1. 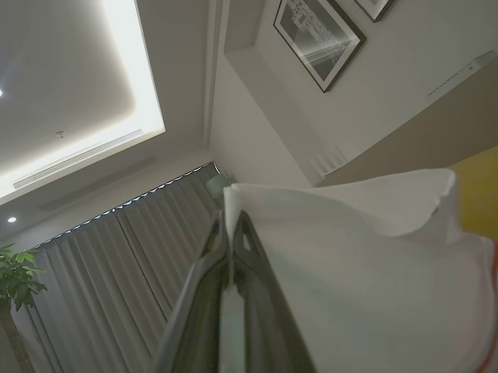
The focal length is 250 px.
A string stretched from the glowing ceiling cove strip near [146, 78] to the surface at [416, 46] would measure 2.0 meters.
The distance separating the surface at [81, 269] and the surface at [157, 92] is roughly 2.4 meters.
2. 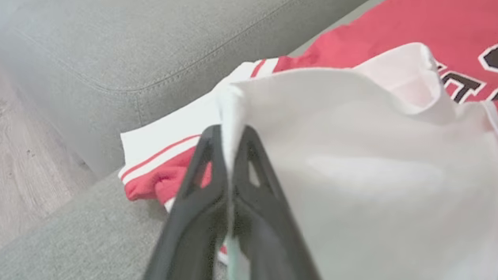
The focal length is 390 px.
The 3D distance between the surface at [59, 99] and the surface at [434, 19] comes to 0.5 meters.
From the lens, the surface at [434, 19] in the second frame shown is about 0.3 meters away.
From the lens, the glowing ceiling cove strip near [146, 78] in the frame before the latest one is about 2.2 meters away.
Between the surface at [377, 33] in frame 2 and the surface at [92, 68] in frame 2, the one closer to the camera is the surface at [377, 33] in frame 2.
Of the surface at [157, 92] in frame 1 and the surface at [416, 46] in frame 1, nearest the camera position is the surface at [416, 46] in frame 1.
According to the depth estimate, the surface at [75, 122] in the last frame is 0.5 meters from the camera.
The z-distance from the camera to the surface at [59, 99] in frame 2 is 0.5 meters.
